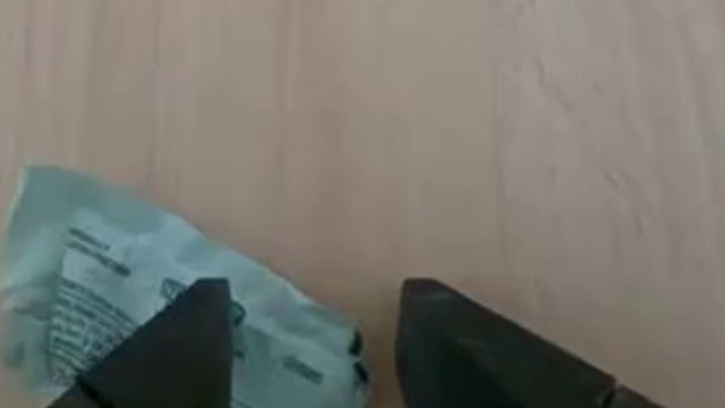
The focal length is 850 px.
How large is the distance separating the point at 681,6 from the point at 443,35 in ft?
0.087

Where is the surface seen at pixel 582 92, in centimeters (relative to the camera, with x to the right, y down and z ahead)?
(2.5, -1.3, 10.4)

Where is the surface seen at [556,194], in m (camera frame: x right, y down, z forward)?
(0.022, -0.001, 0.103)

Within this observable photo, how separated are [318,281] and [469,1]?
0.127ft

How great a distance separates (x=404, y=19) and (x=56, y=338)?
6.0 cm

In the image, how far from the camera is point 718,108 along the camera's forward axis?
0.336 feet

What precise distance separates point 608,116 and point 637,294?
0.021 m

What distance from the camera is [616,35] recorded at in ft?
0.341

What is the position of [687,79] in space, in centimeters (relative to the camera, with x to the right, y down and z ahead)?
(3.7, -1.5, 10.3)

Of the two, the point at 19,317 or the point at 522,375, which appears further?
the point at 19,317

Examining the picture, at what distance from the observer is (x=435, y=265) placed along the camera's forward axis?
0.103m

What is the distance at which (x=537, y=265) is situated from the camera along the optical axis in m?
0.103

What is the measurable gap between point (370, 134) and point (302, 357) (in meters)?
0.028

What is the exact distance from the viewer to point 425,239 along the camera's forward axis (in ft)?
0.341

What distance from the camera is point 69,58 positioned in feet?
0.356

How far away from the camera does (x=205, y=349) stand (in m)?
0.084

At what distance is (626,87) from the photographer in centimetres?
10.4

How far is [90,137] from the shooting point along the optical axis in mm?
108

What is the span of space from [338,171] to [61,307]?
0.128 ft
